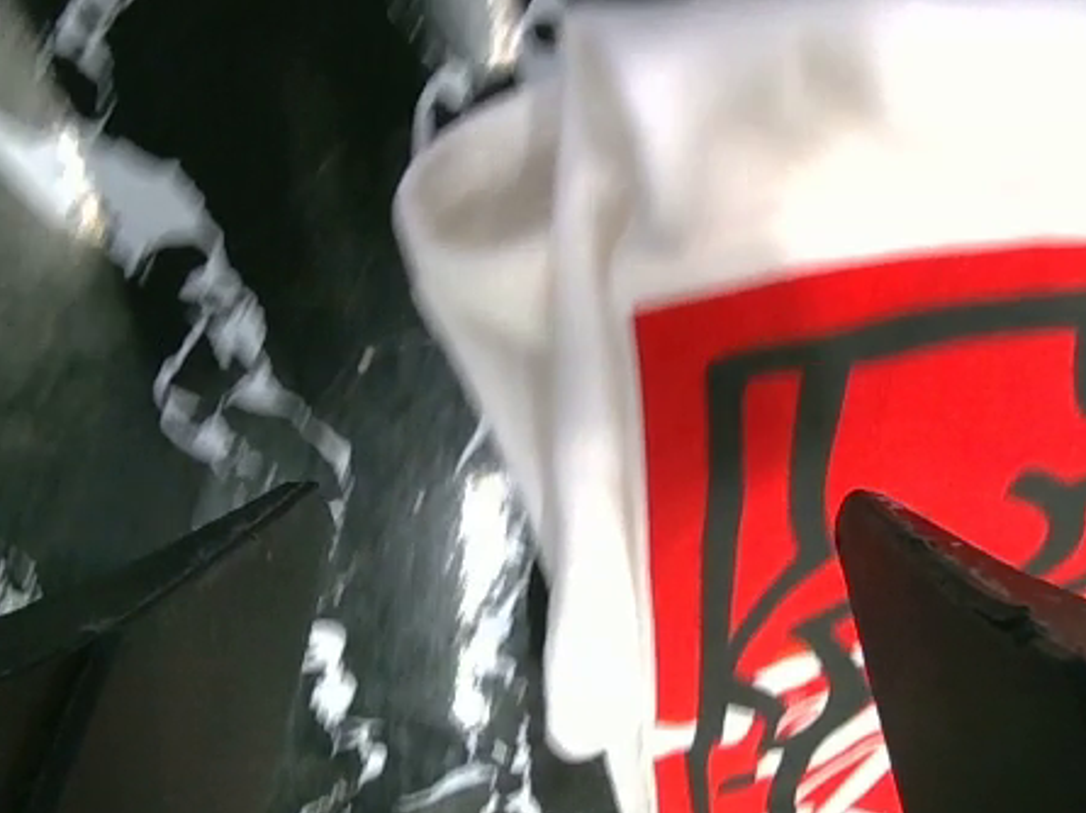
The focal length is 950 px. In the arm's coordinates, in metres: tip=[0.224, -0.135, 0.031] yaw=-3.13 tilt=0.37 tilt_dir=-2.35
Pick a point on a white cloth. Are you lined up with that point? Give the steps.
White cloth: pixel (919, 79)
Spot straight below the gripper: (569, 480)
Gap right in the image ≈ 0.043 m
Gap up in the image ≈ 0.067 m
Image right, in the arm's axes = (cos(yaw), sin(yaw)) = (cos(-3.13), sin(-3.13)) = (-1.000, -0.012)
Image up, in the arm's axes = (-sin(yaw), cos(yaw)) = (0.012, -1.000)
Move = gap right × image right + gap up × image up = 0.043 × (-1.000, -0.012) + 0.067 × (0.012, -1.000) = (-0.042, -0.068) m
Target = tip + move = (0.224, -0.135) + (-0.042, -0.068) = (0.182, -0.203) m
Distance to move = √((-0.042)² + (-0.068)²) = 0.080 m
Lined up (within 0.02 m)? 0.080 ≥ 0.02, so no
